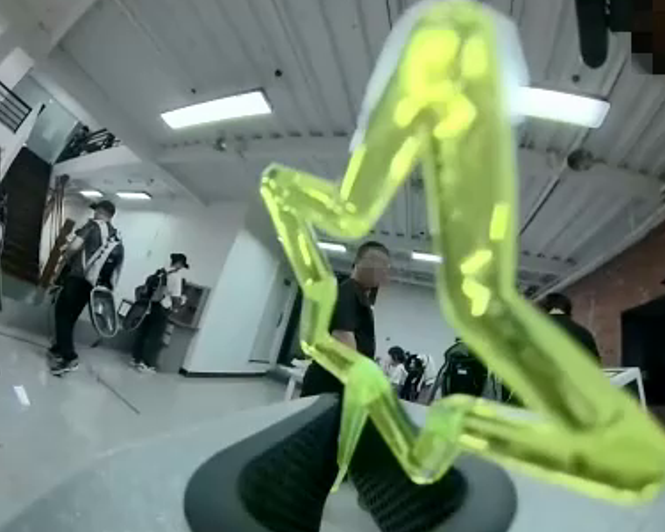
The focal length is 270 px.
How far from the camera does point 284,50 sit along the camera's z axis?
175.4cm

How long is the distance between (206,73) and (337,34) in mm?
1336

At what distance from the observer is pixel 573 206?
2.40m

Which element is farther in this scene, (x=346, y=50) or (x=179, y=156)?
(x=179, y=156)

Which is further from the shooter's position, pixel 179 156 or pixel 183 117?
pixel 179 156

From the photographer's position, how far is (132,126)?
298.3 cm

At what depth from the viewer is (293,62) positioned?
6.086 ft

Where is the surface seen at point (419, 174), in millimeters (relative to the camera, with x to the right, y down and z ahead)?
(960, -1018, 2801)

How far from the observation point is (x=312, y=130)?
2.58m

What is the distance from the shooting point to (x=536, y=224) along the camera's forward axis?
2975mm

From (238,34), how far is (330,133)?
1.25 meters

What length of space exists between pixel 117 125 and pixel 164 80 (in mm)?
1266

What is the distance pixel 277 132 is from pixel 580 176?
10.382 feet

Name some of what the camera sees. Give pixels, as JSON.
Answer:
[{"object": "star", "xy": [456, 234]}]

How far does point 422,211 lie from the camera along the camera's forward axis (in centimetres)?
350.6

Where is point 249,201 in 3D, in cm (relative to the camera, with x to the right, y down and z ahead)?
(-139.9, -108.7, 433.3)

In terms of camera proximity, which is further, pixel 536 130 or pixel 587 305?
pixel 587 305

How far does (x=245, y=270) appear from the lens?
443.0cm
